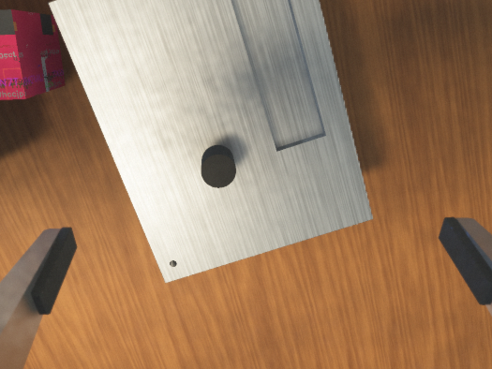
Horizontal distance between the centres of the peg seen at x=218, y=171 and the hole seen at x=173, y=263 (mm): 65
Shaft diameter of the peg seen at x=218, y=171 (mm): 17
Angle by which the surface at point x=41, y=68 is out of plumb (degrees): 0
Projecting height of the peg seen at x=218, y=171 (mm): 19
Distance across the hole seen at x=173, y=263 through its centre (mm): 4
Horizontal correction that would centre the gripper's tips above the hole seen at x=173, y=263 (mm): 85
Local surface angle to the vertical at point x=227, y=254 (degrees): 90
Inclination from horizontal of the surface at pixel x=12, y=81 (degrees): 0
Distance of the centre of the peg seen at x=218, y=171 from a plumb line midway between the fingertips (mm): 20
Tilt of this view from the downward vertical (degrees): 20
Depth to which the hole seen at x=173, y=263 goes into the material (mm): 6
